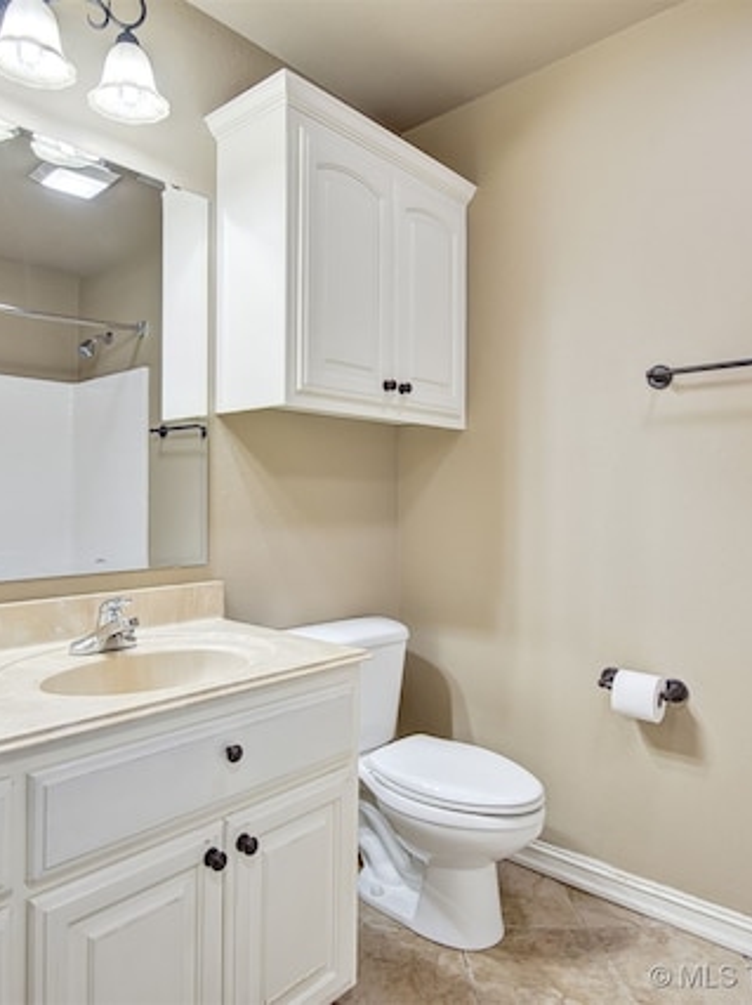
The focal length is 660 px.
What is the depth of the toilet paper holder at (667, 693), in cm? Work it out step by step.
Edges: (598, 677), (688, 694)
True size ≈ 25.1 cm
Apparent size = √((688 − 598)² + (694 − 677)²) = 92 px
Depth = focal length × true size ÷ apparent size = 660 × 25.1 ÷ 92 = 180.1 cm
